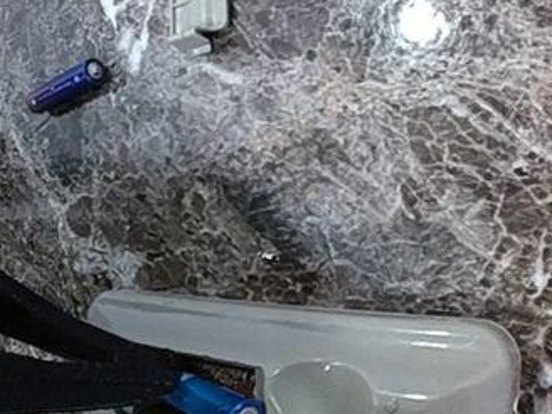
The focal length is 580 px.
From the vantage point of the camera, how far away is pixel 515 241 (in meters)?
0.120

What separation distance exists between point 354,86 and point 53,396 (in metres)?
0.106

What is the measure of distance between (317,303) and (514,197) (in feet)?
0.189

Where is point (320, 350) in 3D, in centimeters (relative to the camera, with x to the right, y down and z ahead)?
(1.0, 3.2, 12.5)

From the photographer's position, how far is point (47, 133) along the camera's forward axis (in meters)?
0.225

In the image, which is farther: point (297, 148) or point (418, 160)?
point (297, 148)

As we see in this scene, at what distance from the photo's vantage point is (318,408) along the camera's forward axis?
12.3 cm

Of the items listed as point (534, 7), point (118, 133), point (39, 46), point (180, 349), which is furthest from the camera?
point (39, 46)

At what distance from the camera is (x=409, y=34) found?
0.136 m

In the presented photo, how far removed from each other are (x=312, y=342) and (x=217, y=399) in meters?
0.029

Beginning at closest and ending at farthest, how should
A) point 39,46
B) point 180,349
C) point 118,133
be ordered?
point 180,349
point 118,133
point 39,46

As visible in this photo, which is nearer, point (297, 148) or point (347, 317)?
point (347, 317)

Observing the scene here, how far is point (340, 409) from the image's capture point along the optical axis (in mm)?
120

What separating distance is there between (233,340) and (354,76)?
0.239ft

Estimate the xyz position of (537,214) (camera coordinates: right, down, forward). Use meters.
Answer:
(0.057, 0.001, 0.118)

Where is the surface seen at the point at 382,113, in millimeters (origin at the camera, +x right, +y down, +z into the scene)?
(27, -23, 140)

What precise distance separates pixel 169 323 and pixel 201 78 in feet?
0.249

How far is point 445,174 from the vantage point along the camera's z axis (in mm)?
131

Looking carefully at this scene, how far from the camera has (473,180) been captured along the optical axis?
0.415 ft

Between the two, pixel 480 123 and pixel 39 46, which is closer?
pixel 480 123

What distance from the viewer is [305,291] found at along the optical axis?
0.151 m

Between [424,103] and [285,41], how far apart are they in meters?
0.046

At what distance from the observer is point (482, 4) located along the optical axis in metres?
0.125
